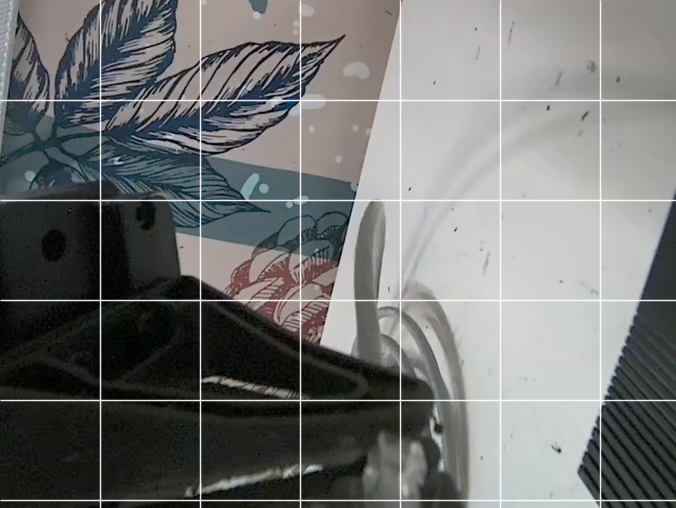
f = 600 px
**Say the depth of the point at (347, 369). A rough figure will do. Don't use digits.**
Five inches.

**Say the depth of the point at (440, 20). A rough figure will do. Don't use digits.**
Sixteen inches.

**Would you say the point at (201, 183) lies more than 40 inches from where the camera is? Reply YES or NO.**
NO.

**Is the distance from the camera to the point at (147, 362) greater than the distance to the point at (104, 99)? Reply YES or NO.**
NO.

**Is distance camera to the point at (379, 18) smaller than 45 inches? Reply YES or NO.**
YES.

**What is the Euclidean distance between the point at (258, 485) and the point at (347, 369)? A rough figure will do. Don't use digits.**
One inch.

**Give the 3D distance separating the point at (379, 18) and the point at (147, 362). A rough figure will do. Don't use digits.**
Twenty inches.

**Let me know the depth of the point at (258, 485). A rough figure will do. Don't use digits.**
Five inches.

